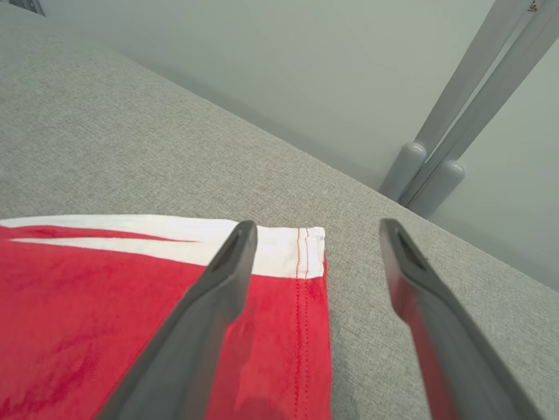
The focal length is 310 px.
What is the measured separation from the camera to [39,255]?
0.176m

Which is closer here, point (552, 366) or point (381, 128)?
point (552, 366)

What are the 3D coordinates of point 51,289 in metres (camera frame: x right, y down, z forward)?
(-0.118, 0.041, 0.169)

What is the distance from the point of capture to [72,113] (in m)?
0.258

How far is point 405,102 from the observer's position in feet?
1.427

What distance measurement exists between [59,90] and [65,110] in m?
0.030

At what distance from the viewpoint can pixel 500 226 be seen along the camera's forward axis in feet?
1.620

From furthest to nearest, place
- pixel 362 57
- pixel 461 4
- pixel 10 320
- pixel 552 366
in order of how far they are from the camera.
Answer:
pixel 362 57 → pixel 461 4 → pixel 552 366 → pixel 10 320

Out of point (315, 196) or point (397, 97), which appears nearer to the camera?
point (315, 196)

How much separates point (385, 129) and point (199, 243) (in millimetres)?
387

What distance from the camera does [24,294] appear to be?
0.165 meters

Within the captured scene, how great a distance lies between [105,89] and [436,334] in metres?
0.318

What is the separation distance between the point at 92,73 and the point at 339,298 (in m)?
0.297

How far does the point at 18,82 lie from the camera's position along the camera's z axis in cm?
27.0

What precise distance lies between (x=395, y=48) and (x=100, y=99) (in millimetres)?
347

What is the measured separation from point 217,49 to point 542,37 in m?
0.471

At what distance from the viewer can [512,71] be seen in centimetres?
34.0

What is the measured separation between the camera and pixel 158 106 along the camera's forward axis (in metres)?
0.281

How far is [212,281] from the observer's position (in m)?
0.081

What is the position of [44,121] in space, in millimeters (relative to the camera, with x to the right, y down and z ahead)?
(-180, -68, 247)

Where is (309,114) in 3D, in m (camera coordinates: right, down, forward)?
(0.054, -0.166, 0.538)

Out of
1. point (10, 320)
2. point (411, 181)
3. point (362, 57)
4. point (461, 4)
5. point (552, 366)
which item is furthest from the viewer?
point (411, 181)

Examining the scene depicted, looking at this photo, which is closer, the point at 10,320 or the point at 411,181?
the point at 10,320
